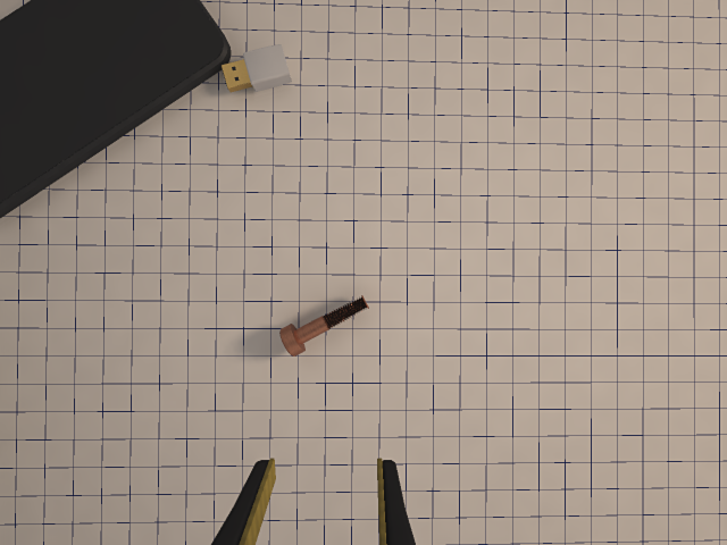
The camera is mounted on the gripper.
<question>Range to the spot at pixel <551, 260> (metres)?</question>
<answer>Roughly 0.193 metres from the viewpoint.</answer>
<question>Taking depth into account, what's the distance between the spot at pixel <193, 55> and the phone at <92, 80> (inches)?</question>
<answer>2.0 inches or so.</answer>
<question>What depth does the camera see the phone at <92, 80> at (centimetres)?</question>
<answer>Close to 17.7 centimetres.</answer>
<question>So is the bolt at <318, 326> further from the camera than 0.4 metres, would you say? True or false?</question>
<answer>false</answer>
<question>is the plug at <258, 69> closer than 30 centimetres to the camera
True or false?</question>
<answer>true</answer>
